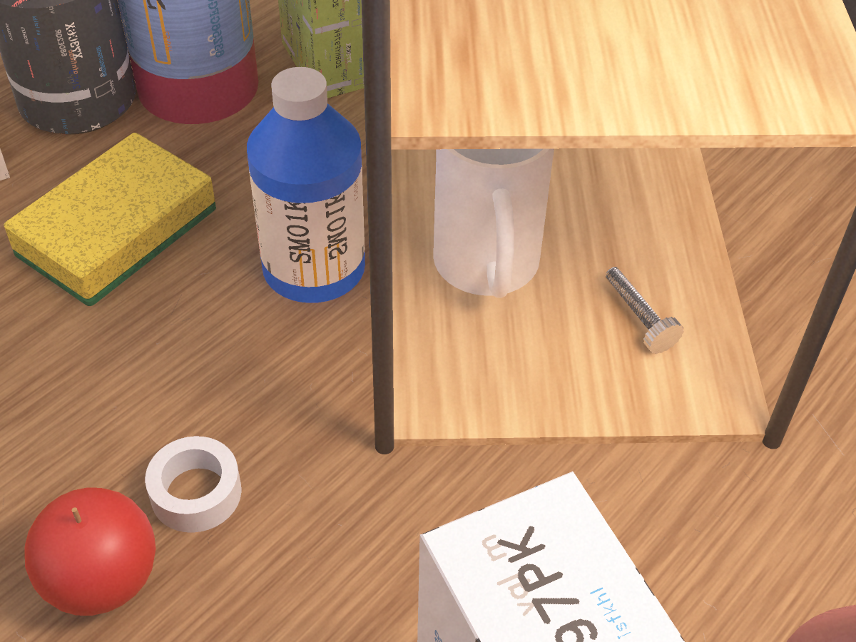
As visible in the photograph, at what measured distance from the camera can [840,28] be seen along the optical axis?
554mm

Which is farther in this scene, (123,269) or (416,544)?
(123,269)

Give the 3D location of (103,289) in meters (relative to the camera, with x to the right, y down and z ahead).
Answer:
(-0.200, -0.019, 0.739)

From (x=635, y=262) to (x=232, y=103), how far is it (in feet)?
1.010

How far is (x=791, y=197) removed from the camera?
81.1cm

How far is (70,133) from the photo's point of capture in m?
0.831

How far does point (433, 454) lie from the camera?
2.205ft

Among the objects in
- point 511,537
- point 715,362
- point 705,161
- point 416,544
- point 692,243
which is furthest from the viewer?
point 705,161

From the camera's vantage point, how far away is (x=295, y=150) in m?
0.661

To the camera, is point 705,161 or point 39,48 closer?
point 39,48

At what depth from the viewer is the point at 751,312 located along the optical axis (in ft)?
2.440

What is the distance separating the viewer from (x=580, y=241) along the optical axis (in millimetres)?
771

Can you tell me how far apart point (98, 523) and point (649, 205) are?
0.414m

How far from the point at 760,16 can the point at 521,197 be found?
17.4 cm

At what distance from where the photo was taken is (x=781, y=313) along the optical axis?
2.440 ft

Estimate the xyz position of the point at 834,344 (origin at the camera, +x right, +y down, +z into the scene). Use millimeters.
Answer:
(248, 14, 728)

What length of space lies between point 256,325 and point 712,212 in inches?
12.14

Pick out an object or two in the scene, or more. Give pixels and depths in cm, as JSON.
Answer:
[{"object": "mug", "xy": [486, 207], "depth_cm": 68.2}, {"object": "bolt", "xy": [656, 327], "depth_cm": 69.7}]
